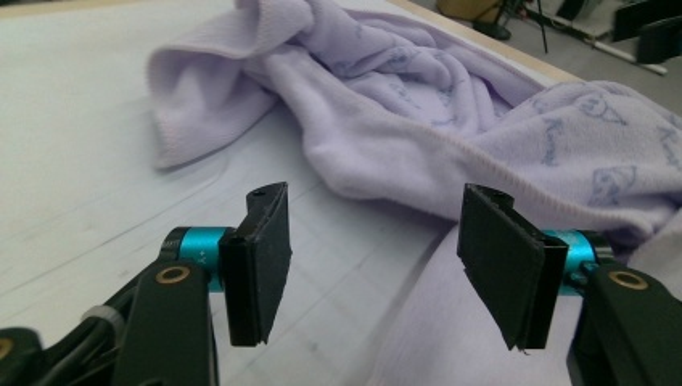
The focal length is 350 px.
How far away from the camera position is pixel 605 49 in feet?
8.57

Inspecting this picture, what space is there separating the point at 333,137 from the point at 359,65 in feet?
0.30

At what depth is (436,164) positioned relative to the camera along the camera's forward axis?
16.6cm

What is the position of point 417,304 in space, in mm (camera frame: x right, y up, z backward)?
(32, -47, -146)

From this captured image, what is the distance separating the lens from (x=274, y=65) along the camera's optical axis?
0.20 metres

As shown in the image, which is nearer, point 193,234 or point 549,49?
point 193,234

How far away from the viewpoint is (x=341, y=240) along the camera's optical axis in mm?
166

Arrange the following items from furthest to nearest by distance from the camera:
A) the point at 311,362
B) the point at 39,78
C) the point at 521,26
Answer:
the point at 521,26 > the point at 39,78 > the point at 311,362

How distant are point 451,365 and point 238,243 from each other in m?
0.10

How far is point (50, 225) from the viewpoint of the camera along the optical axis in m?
0.14

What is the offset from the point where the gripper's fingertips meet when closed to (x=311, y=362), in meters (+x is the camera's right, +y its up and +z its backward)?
(-0.021, -0.055, -0.013)

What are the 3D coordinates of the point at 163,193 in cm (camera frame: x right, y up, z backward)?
(-8.5, -0.1, -16.6)

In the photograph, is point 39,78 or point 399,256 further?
point 39,78

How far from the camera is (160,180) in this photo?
6.75 inches

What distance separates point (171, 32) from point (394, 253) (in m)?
0.25

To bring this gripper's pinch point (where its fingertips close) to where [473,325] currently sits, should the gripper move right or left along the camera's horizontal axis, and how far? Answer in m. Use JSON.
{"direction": "right", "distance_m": 0.042}

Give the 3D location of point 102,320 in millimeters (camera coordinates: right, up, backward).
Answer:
(-39, -21, -56)

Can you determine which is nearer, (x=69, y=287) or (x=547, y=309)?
(x=547, y=309)

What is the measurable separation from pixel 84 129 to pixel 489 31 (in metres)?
2.68

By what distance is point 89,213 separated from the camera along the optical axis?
0.15m

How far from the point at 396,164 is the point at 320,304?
0.240ft

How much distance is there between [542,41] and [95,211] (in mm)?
3007

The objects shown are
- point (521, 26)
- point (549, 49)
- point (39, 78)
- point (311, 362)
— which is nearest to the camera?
point (311, 362)

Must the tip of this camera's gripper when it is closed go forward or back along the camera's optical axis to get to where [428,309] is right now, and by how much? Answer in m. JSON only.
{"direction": "forward", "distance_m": 0.032}

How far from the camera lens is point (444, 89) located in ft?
0.86

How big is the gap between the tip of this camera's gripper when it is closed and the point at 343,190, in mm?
58

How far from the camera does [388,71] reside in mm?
253
